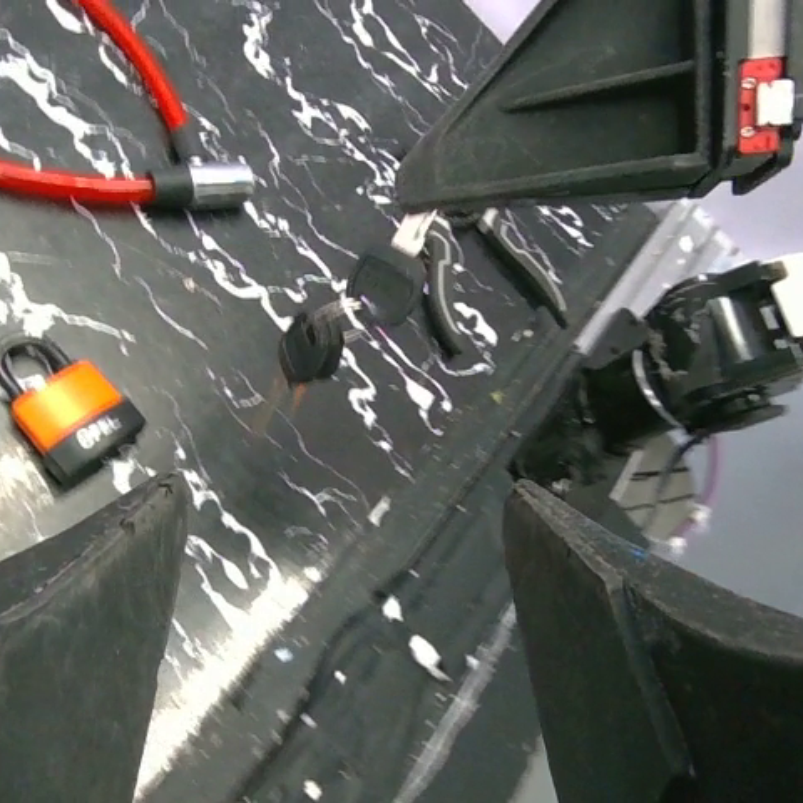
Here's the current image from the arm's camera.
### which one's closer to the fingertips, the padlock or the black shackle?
the padlock

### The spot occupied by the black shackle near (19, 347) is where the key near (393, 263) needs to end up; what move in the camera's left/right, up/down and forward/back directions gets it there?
172 mm left, 13 mm down and 131 mm forward

